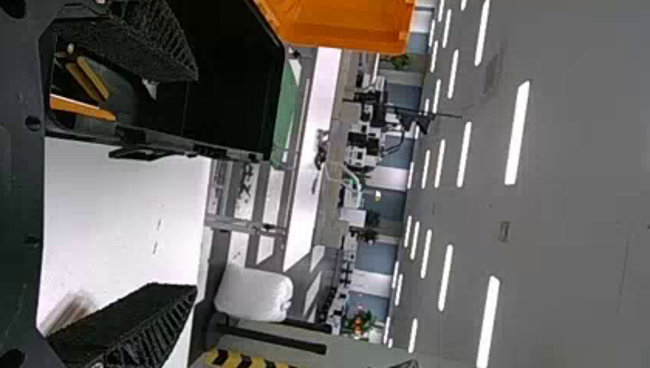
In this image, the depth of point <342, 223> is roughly 8556 millimetres.
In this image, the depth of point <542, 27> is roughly 3984 millimetres.
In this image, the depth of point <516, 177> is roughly 4035 millimetres.
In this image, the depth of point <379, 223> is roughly 13136 millimetres.
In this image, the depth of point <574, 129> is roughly 2980 millimetres.
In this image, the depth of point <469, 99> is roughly 6760 millimetres.
